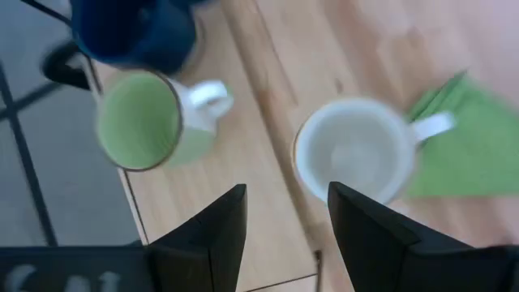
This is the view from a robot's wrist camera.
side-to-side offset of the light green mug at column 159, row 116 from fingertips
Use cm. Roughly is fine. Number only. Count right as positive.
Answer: -11
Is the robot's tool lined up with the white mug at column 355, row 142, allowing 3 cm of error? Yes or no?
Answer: No.
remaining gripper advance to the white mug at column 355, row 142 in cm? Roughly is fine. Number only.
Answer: 10
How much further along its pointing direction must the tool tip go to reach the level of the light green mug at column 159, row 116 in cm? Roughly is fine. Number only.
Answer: 15
